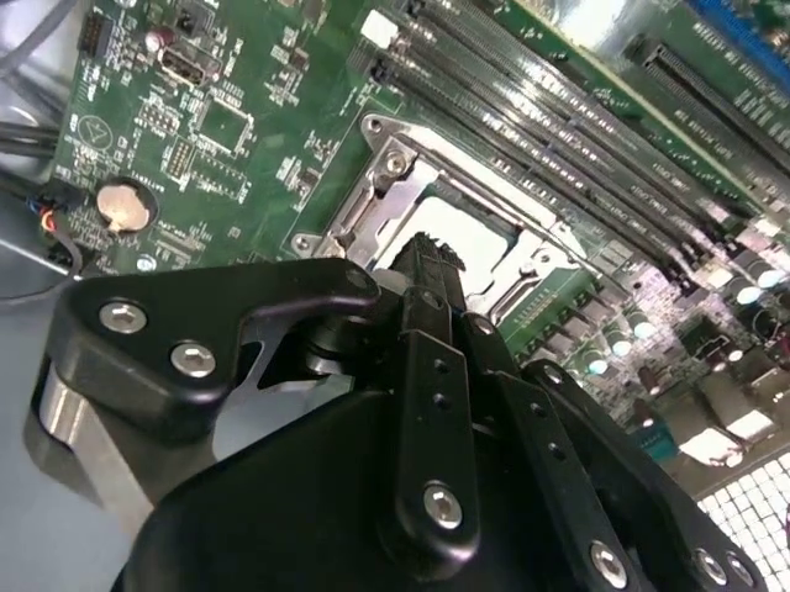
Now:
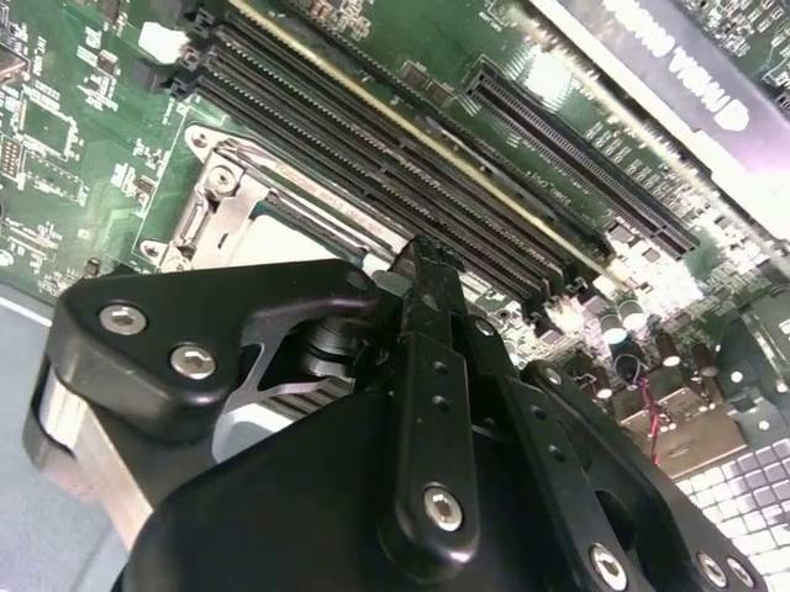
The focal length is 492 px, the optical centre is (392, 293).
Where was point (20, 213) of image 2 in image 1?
[174, 215]
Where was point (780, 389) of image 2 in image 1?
out of view
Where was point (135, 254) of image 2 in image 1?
[282, 249]
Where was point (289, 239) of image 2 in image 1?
[453, 221]
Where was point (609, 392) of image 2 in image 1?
[740, 354]
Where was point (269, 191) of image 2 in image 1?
[438, 174]
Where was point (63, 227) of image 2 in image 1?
[215, 226]
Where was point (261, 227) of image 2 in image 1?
[425, 210]
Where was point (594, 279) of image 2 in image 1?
[744, 235]
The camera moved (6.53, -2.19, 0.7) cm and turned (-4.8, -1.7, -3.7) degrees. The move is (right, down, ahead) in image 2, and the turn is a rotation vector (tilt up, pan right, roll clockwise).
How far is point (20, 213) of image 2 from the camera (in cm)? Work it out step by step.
Match in image 1: (174, 215)
Lens distortion: small
Corrected for the turn = (174, 215) rotated by (4.8, 1.7, 3.7) degrees = (194, 160)
Shift in x = 194 - 20 = 174 px
Pixels from centre = 194 - 392 = -198 px
Depth = (focal length × move right - pixels from centre × move ahead) / shift = (492 × 6.53 - (-198) × 0.7) / 174 = (3212.76 - (-138.6)) / 174 = 3351.36 / 174 = 19.3 cm
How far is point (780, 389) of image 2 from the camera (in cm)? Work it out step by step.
Match in image 1: out of view, so can't triangulate
Estimated depth ≈ 16.7 cm
